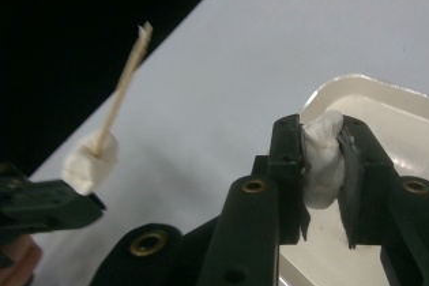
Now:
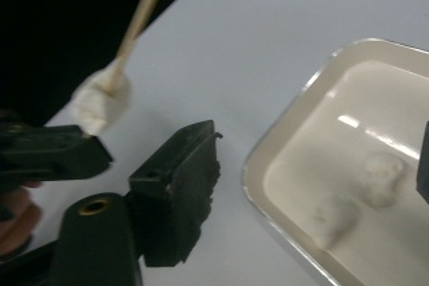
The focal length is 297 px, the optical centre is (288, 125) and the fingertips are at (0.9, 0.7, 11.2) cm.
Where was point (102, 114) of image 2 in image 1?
[89, 176]
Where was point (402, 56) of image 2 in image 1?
[381, 91]
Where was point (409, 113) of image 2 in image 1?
[388, 146]
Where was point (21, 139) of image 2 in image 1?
[18, 195]
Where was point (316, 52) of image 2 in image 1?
[304, 85]
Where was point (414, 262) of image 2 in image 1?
out of view
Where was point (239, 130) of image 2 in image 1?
[230, 162]
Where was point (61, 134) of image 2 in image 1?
[56, 188]
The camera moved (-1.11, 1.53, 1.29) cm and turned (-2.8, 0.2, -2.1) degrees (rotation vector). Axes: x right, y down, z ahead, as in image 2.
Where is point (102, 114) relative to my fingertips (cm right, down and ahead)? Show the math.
Match in image 1: (89, 176)
Lens distortion: small
Without the rotation = (89, 176) rotated by (2.8, -0.2, 2.1) degrees = (87, 154)
Parallax in y = 154 - 114 = 40 px
Pixels from centre = 154 - 125 = 29 px
Depth = (focal length * move down - pixels from centre * move ahead) / parallax = (297 * 1.53 - 29 * 1.29) / 40 = (454.41 - 37.41) / 40 = 417 / 40 = 10.4 cm
Right of the camera = (x - centre x) * depth / focal length = (102 - 288) * 10.4 / 297 = -6.5 cm
Down from the camera = (y - centre y) * depth / focal length = (114 - 125) * 10.4 / 297 = -0.4 cm
From the fingertips = (right, down, depth) - fingertips = (-6.5, -0.4, 10.4) - (0.9, 0.7, 11.2) = (-7.4, -1.1, -0.8) cm
Between the fingers? no
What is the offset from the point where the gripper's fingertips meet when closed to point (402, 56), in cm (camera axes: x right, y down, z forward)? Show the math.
Match in image 1: (381, 91)
Lens distortion: small
Without the rotation = (381, 91) rotated by (2.8, -0.2, 2.1) degrees = (382, 80)
Parallax in y = 80 - 56 = 24 px
Pixels from centre = 80 - 125 = -45 px
Depth = (focal length * move down - pixels from centre * move ahead) / parallax = (297 * 1.53 - (-45) * 1.29) / 24 = (454.41 - (-58.05)) / 24 = 512.46 / 24 = 21.4 cm
Right of the camera = (x - centre x) * depth / focal length = (402 - 288) * 21.4 / 297 = 8.2 cm
Down from the camera = (y - centre y) * depth / focal length = (56 - 125) * 21.4 / 297 = -5.0 cm
From the fingertips = (right, down, depth) - fingertips = (8.2, -5.0, 21.4) - (0.9, 0.7, 11.2) = (7.3, -5.7, 10.2) cm
Between the fingers? no
